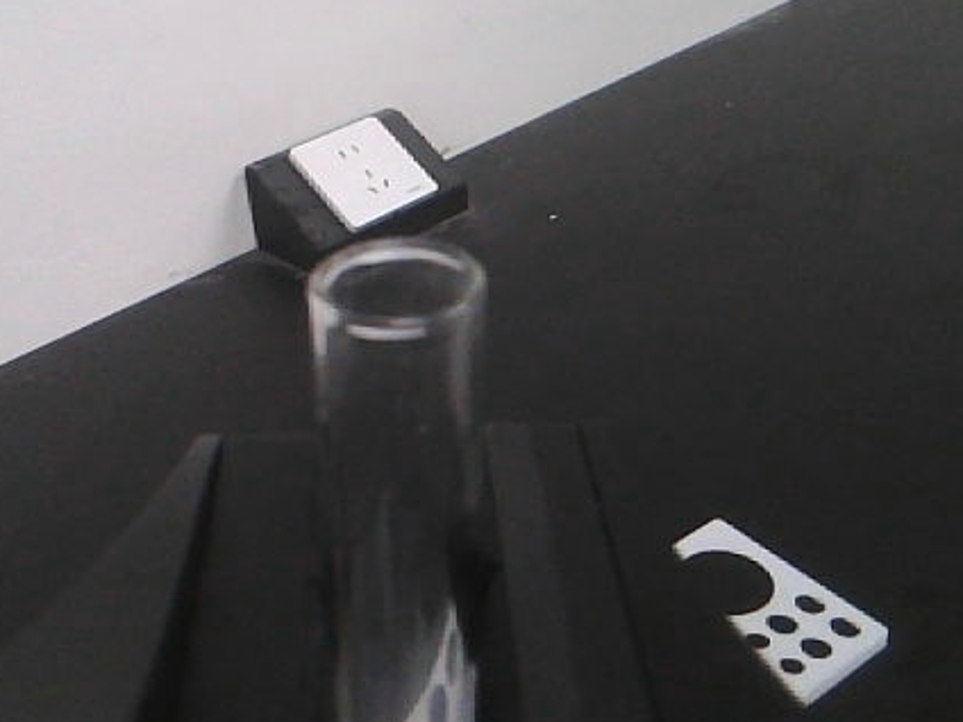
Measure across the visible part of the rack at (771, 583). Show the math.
Actual size: about 6.9 cm
Edge pixels: (718, 519), (849, 676)
Apparent size = sqrt((849 - 718)^2 + (676 - 519)^2) = 204 px
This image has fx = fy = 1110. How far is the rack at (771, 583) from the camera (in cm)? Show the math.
Distance = focal length * actual size / apparent size = 1110 * 6.9 / 204 = 37.5 cm
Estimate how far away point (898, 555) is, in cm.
50.1
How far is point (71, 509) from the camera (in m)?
0.61
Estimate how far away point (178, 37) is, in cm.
77.4
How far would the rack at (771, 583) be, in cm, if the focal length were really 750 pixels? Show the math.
Distance = focal length * actual size / apparent size = 750 * 6.9 / 204 = 25.4 cm
